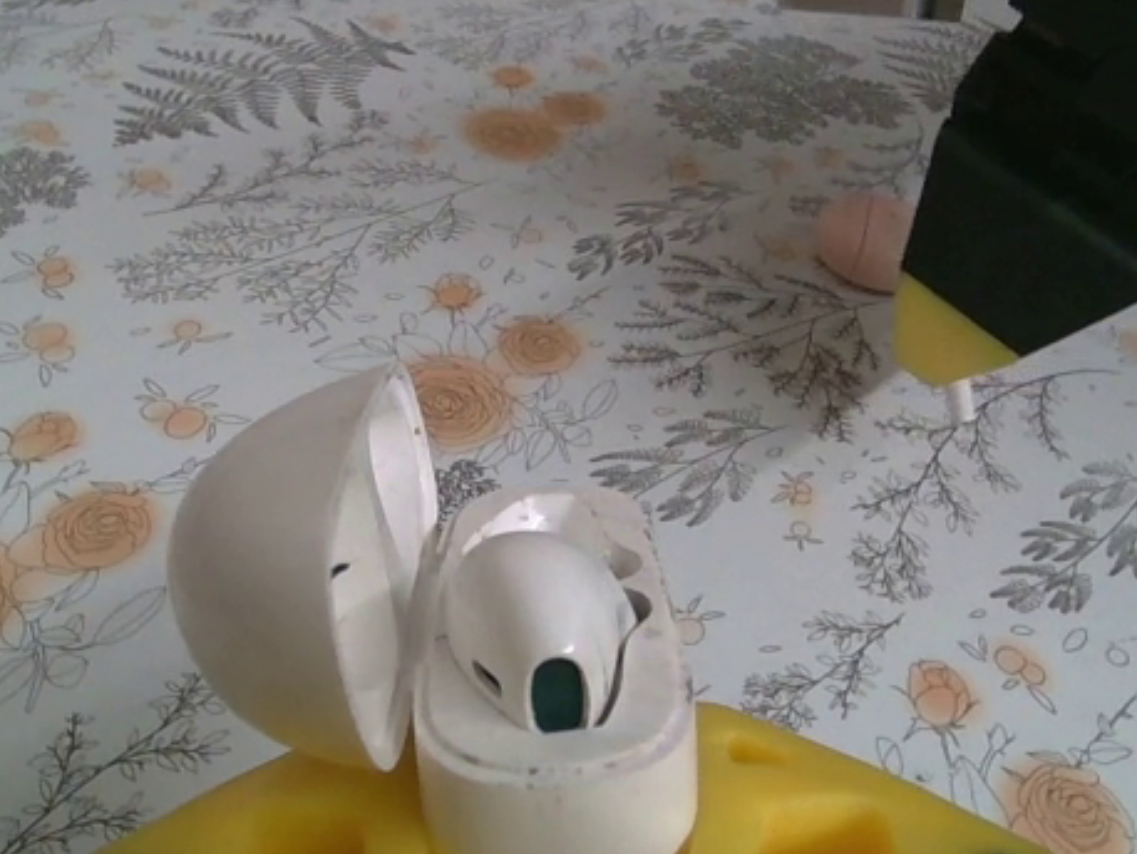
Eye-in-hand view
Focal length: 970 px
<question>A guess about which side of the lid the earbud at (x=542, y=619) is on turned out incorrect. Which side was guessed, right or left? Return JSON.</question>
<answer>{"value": "left"}</answer>
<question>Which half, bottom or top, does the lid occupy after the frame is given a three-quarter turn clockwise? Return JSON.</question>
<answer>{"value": "bottom"}</answer>
